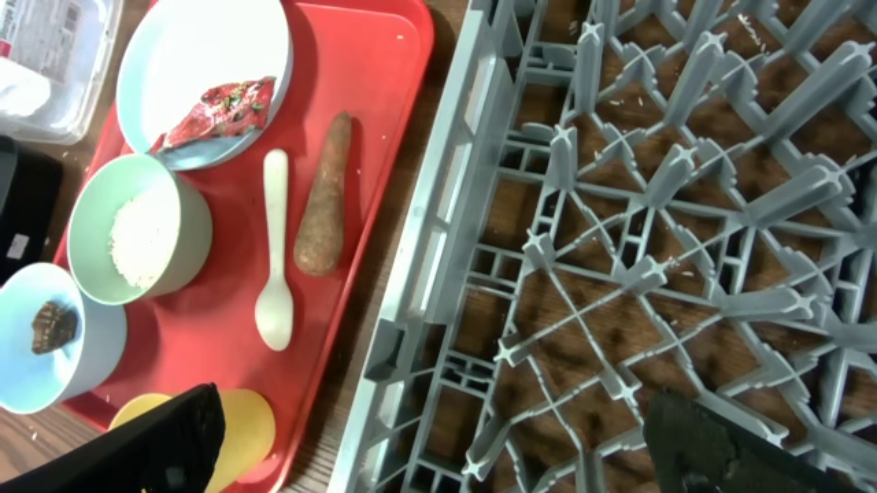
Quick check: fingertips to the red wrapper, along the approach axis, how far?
29.3 centimeters

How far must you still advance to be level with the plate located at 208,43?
36.9 centimeters

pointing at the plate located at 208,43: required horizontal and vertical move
Left: 20.8 centimeters, up: 7.2 centimeters

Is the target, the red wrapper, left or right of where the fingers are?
Left

